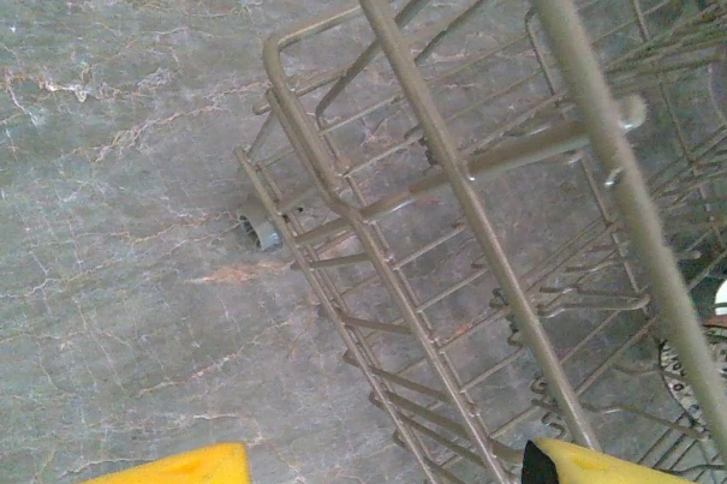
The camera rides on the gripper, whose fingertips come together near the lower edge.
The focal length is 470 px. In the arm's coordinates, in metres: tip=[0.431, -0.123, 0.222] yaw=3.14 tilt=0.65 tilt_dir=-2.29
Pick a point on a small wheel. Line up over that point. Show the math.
Small wheel: at (257, 227)
Going straight down, the gripper lands at: (235, 357)
Offset right in the image ≈ 0.008 m
Offset up in the image ≈ 0.072 m
Image right, in the arm's axes = (cos(yaw), sin(yaw)) = (cos(3.14), sin(3.14)) = (-1.000, 0.002)
Image up, in the arm's axes = (-sin(yaw), cos(yaw)) = (-0.002, -1.000)
Move = offset right × image right + offset up × image up = 0.008 × (-1.000, 0.002) + 0.072 × (-0.002, -1.000) = (-0.008, -0.072) m
New position = tip + move = (0.431, -0.123) + (-0.008, -0.072) = (0.423, -0.195) m
Length of the move = √((-0.008)² + (-0.072)²) = 0.072 m
Already lined up (within 0.02 m)? 0.072 ≥ 0.02, so no
